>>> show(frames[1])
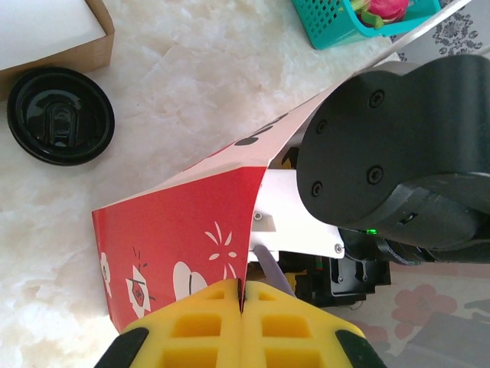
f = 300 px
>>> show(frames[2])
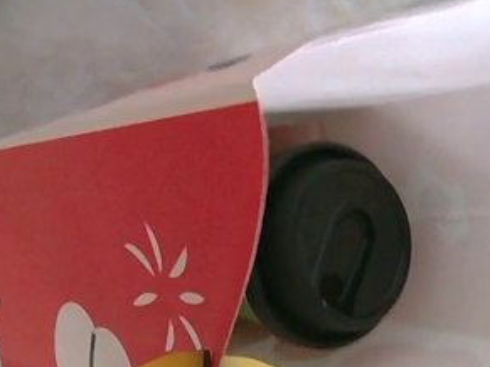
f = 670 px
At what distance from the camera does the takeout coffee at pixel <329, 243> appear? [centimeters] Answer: roughly 27.1 cm
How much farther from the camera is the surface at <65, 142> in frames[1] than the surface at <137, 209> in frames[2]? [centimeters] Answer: 18.1 cm
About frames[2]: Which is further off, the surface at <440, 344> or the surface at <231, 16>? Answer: the surface at <231, 16>
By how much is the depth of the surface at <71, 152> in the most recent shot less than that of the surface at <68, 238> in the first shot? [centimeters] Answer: 17.0 cm
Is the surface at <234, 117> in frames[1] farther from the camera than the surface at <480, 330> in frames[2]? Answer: yes
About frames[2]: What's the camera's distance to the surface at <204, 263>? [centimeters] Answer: roughly 9.6 cm
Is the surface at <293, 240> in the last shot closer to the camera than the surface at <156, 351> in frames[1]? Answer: no
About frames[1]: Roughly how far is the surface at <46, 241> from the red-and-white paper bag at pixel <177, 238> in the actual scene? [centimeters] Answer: roughly 22.4 cm
